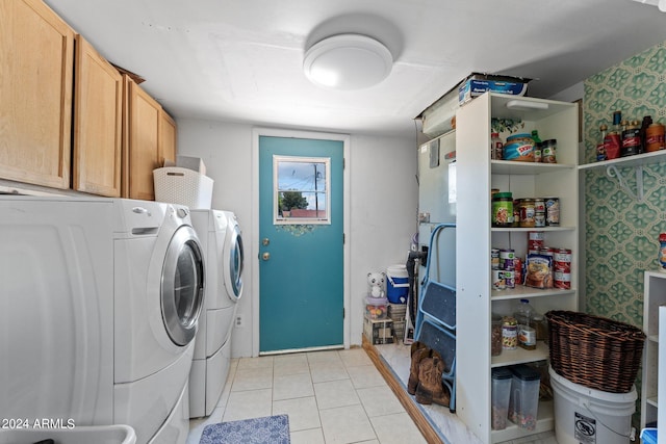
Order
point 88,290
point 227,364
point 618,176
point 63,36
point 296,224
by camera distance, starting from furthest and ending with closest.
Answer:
point 296,224, point 227,364, point 618,176, point 63,36, point 88,290

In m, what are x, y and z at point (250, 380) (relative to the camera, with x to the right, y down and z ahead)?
(-0.66, 1.27, 2.15)

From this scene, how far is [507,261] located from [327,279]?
1584mm

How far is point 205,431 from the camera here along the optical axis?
1.61 meters

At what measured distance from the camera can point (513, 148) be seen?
1538mm

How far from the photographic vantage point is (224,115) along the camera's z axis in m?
2.31

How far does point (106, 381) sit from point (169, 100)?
6.17ft

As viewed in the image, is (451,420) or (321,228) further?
(321,228)

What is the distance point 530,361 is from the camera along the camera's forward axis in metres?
1.50

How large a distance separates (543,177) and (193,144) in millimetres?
2755

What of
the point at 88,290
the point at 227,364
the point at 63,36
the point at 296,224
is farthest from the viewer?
the point at 296,224

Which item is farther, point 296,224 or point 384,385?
point 296,224

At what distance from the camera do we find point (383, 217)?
2.84 meters

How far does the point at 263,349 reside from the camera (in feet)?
8.36

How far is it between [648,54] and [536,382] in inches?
71.9

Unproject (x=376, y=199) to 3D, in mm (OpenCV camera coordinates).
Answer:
(454, -241, 2820)

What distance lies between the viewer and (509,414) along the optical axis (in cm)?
155

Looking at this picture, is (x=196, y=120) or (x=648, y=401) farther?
(x=196, y=120)

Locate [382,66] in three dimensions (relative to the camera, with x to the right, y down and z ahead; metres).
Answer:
(0.26, -0.81, 1.39)

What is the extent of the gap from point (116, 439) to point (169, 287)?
1.62 feet

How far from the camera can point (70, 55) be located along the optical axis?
47.6 inches

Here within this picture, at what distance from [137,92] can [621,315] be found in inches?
126

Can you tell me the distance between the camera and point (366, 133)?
2.75 meters
